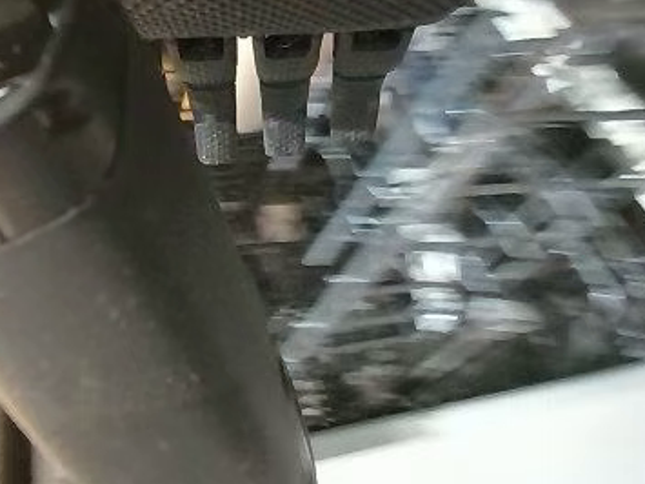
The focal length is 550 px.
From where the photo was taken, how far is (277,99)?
0.489 feet

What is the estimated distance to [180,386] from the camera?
6.0 cm

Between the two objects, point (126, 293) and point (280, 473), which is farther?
point (280, 473)

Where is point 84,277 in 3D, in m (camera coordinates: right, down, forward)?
(-0.023, 0.003, 0.050)

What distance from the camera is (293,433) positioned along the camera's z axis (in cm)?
8.2

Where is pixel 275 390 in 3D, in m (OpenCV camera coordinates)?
(-0.007, 0.020, 0.075)

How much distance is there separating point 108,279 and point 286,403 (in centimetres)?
3.8

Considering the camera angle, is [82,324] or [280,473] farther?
[280,473]

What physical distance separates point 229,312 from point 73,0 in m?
0.036

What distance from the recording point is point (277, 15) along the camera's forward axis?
77mm

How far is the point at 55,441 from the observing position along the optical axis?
6.4cm

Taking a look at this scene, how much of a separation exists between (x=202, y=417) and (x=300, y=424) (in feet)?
0.090

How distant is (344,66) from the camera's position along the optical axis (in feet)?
0.427

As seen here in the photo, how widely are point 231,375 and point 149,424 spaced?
1.1 cm

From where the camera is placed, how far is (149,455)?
6.6 centimetres

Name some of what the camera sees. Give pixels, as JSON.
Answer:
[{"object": "basket wires", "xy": [509, 206]}]

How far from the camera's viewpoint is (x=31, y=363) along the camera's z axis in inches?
2.15
